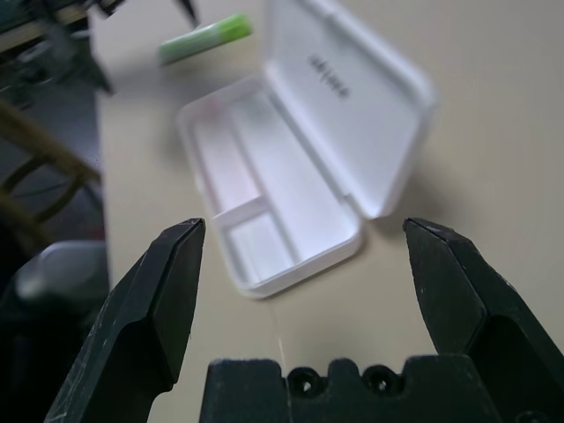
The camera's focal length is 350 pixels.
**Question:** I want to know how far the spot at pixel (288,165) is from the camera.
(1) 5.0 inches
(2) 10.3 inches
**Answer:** (2)

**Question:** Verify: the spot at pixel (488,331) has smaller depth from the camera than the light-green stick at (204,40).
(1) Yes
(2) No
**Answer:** (1)

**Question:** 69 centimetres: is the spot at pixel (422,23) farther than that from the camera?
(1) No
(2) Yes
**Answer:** (1)

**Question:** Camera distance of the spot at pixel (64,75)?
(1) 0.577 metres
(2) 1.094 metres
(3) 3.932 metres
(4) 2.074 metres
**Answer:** (4)

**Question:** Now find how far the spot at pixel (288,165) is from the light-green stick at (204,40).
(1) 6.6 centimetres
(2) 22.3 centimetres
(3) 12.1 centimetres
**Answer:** (2)

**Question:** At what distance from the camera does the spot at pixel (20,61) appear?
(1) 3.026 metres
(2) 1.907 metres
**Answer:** (2)

